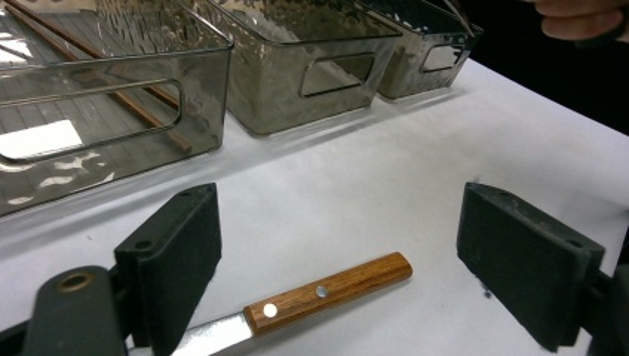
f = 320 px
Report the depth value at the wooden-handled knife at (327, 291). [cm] 15.7 centimetres
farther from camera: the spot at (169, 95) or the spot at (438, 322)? the spot at (169, 95)
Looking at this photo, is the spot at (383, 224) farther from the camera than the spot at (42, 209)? yes
